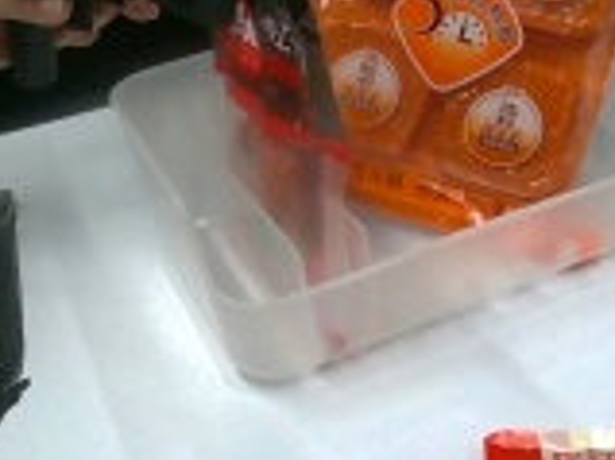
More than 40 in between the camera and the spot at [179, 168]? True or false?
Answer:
false
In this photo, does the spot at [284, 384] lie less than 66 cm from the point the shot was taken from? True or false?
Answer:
true
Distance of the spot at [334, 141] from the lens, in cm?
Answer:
about 30.5 cm
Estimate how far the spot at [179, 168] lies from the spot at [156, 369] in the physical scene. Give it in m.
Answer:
about 0.110 m
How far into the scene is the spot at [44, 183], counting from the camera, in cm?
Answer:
about 49.9 cm
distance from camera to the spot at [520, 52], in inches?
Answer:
about 15.3 in
